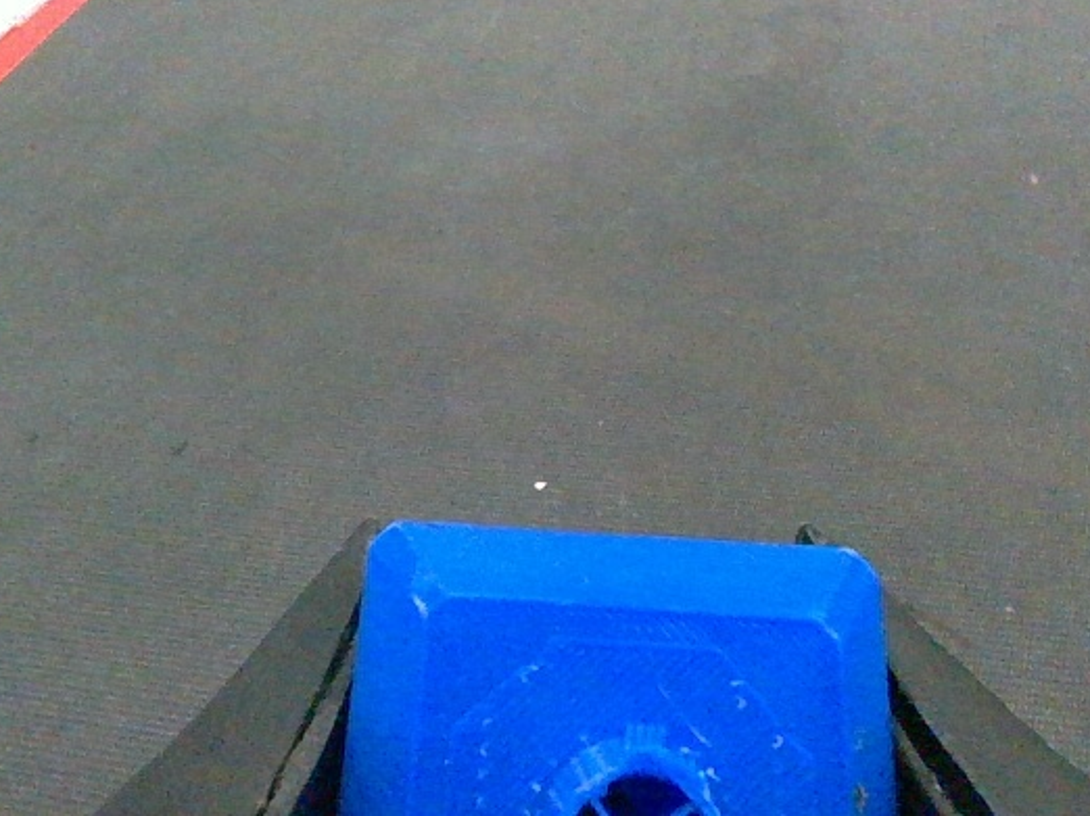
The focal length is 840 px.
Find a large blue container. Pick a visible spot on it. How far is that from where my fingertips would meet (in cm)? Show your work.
Where the fingertips would meet: at (594, 524), depth ~ 10.0 cm
Large blue container: at (548, 675), depth ~ 6.6 cm
Forward = object depth - fingertip depth = 6.6 - 10.0 = -3.4 cm
Right of the fingertips ~ -0.7 cm
Down from the fingertips ~ 0.4 cm
Distance = sqrt(forward**2 + right**2 + down**2) = sqrt((-3.4)**2 + (-0.7)**2 + 0.4**2) = 3.5 cm
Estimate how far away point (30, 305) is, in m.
0.417
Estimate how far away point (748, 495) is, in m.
0.298
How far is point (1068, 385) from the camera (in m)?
0.316
